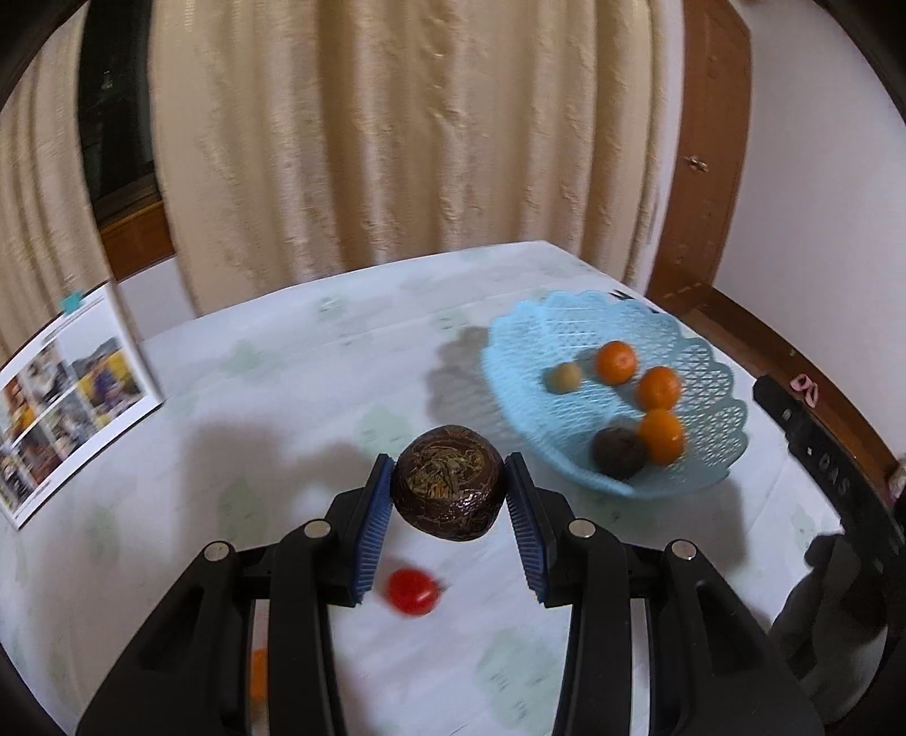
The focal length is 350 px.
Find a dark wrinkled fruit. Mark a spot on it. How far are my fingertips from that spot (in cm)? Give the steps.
Where the fingertips would meet: pixel (448, 464), depth ≈ 13.1 cm
Dark wrinkled fruit: pixel (449, 491), depth ≈ 9.9 cm
Ahead = object depth - fingertip depth = 9.9 - 13.1 = -3.2 cm
Right of the fingertips ≈ 0.0 cm
Down from the fingertips ≈ 0.0 cm
Total distance = √(ahead² + right² + down²) = √((-3.2)² + 0.0² + 0.0²) = 3.2 cm
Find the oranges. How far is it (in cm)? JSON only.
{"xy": [660, 388], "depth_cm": 24.6}
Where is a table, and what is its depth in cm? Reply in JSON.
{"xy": [272, 453], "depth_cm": 23.7}
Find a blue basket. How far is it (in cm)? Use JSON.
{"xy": [711, 453], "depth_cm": 19.5}
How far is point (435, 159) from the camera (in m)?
0.555
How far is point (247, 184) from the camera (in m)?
0.440
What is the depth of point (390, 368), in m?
0.309
